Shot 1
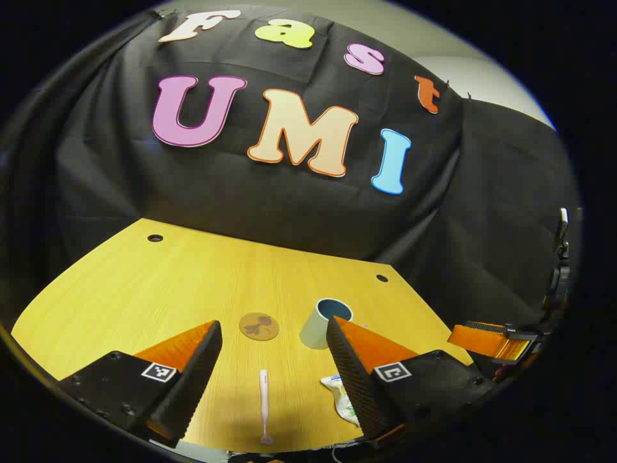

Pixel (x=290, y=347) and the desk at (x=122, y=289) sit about 379 mm from each other.
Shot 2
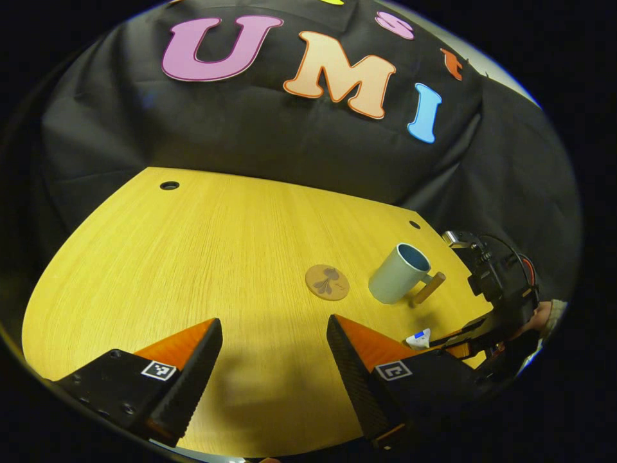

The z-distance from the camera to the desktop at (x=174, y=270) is 250 mm.
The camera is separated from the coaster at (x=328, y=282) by 338 mm.
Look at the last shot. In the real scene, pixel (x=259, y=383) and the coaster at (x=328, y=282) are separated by 213 mm, point to point.
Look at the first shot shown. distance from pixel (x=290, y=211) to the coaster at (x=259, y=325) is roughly 468 mm
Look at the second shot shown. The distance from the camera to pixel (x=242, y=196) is 497 mm.
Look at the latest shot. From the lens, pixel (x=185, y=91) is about 354 mm away.
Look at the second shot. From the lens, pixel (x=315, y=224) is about 496 mm away.
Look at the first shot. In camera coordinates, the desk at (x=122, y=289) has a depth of 284 mm.
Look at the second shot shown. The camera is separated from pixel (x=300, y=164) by 623 mm.
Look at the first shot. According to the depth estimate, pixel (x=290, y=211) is 725 mm from the camera.
